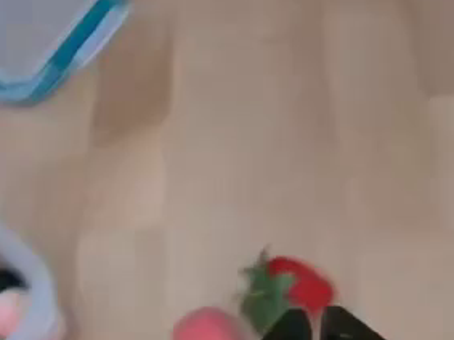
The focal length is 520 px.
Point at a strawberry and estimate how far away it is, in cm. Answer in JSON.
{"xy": [286, 283], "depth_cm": 21.5}
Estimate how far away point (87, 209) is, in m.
0.277
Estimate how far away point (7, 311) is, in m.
0.221
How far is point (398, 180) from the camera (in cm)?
25.6
